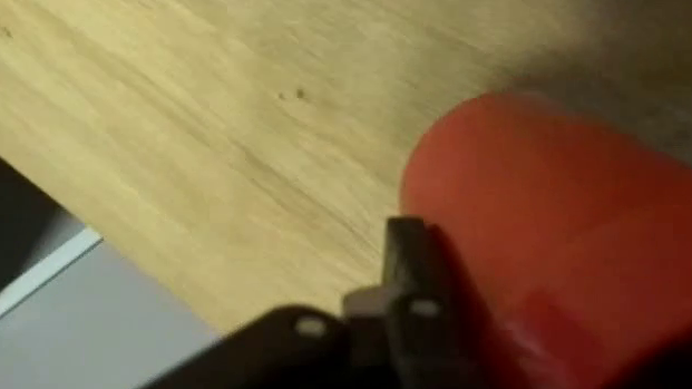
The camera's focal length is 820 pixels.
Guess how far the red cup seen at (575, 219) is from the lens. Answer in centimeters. I'd estimate 13.4 centimeters.
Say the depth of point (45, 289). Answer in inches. The camera is 38.1 inches from point (45, 289).
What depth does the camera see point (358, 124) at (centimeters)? I'd estimate 30.4 centimeters.
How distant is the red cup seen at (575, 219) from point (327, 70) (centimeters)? Straight line: 17.7 centimeters.
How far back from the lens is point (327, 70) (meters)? Depth: 0.298 meters.
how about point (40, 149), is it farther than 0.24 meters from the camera Yes
